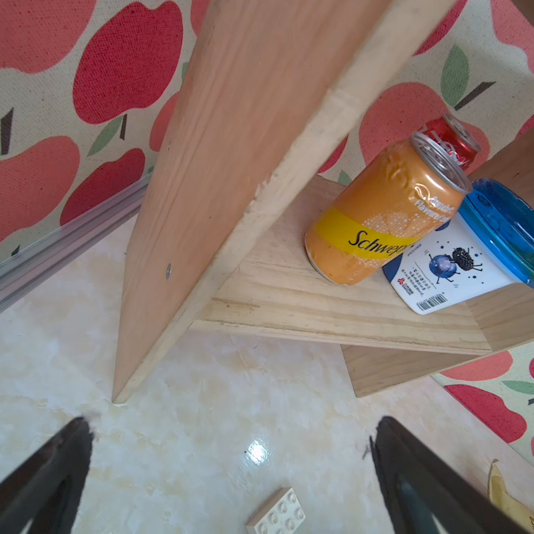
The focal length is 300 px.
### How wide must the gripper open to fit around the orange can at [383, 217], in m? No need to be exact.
0.06 m

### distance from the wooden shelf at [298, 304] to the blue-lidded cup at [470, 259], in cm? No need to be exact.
16 cm

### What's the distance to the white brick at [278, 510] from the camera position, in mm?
336 mm

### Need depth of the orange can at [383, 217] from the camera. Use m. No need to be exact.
0.21 m

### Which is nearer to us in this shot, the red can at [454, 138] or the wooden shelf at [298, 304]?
the wooden shelf

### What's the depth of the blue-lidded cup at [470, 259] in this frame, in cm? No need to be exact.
26 cm

